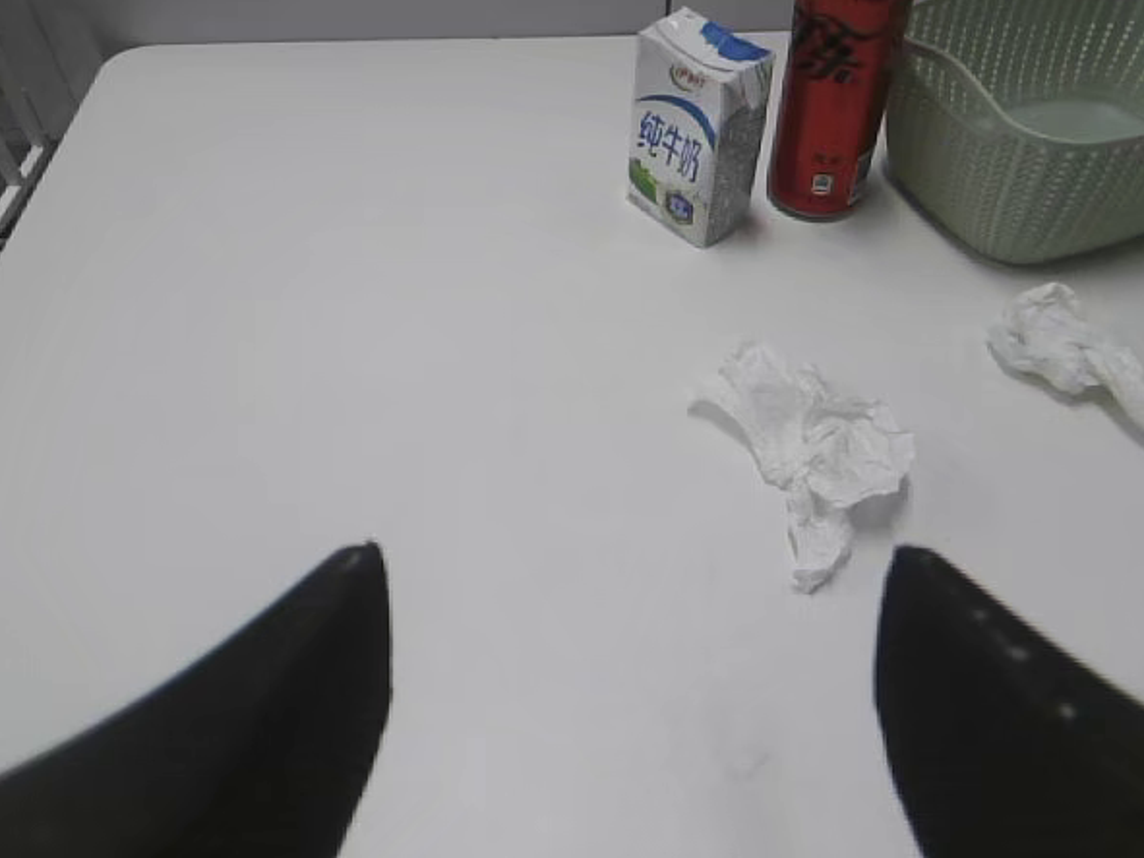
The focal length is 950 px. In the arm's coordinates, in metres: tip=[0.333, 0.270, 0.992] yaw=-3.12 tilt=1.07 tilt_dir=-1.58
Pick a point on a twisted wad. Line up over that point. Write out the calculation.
Twisted wad: pixel (1104, 374)
Spot straight below the gripper: below the image
Offset right in the image ≈ 0.239 m
Offset up in the image ≈ 0.240 m
Image right, in the arm's axes = (cos(yaw), sin(yaw)) = (cos(-3.12), sin(-3.12)) = (-1.000, -0.022)
Image up, in the arm's axes = (-sin(yaw), cos(yaw)) = (0.022, -1.000)
Move = offset right · image right + offset up · image up = 0.239 · (-1.000, -0.022) + 0.240 · (0.022, -1.000) = (-0.234, -0.245) m
New position = tip + move = (0.333, 0.270) + (-0.234, -0.245) = (0.099, 0.025) m
Distance to move = √((-0.234)² + (-0.245)²) = 0.339 m
Already lined up (within 0.02 m)? 0.339 ≥ 0.02, so no
